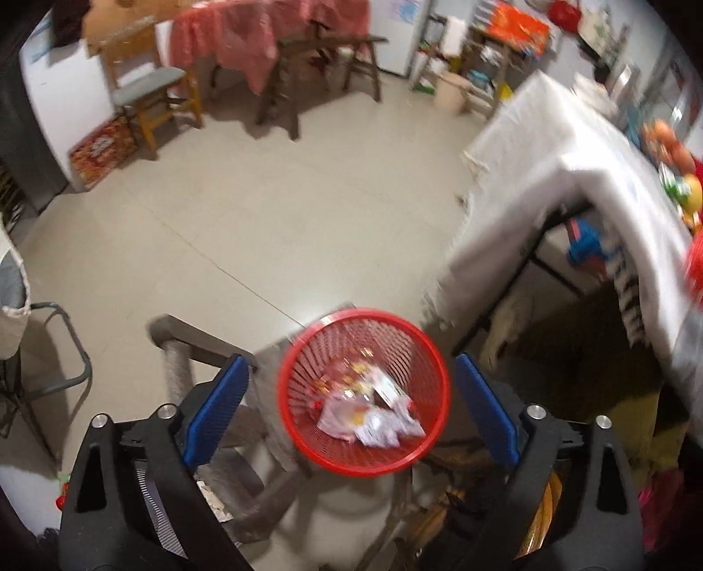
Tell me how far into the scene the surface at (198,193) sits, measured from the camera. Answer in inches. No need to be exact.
38 in.
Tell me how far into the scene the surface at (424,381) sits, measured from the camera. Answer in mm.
345 mm.
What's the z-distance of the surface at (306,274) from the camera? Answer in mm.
846 mm.
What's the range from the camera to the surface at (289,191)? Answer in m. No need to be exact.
1.02 m.
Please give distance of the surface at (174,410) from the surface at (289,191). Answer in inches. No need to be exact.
42 in.
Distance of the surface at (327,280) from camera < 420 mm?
No.
